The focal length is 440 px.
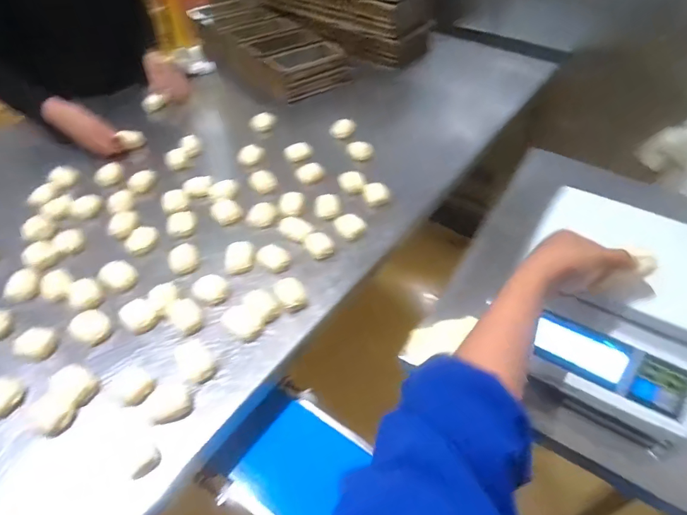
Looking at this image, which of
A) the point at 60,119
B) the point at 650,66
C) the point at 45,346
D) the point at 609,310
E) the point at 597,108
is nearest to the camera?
the point at 609,310

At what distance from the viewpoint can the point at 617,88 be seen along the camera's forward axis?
4.413ft

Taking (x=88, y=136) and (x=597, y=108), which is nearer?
(x=88, y=136)

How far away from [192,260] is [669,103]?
1.31 metres

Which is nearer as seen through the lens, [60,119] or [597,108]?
[60,119]

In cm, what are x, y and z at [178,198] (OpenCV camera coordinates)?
(-34.6, -12.4, 93.0)

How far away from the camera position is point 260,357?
2.370 feet

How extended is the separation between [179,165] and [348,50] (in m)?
0.73

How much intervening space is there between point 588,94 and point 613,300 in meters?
1.18

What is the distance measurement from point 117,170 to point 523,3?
1433 millimetres

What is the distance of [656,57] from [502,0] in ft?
2.01

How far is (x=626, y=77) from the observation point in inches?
51.61

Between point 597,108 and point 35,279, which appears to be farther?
point 597,108

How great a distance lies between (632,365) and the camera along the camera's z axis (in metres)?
0.52

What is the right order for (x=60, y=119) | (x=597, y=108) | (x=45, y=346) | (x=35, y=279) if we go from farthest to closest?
(x=597, y=108)
(x=60, y=119)
(x=35, y=279)
(x=45, y=346)

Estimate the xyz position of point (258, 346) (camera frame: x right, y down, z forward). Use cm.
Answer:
(-13.9, 14.6, 72.3)

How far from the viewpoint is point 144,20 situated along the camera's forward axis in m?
1.16

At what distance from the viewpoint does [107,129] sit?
1041 millimetres

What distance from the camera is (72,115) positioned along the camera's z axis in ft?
3.27

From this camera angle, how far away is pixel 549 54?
145.2 centimetres

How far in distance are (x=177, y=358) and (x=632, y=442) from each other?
0.62 metres

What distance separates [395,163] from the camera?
1.57 m

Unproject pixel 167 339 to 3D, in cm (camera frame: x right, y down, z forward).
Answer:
(-28.1, 13.2, 70.8)
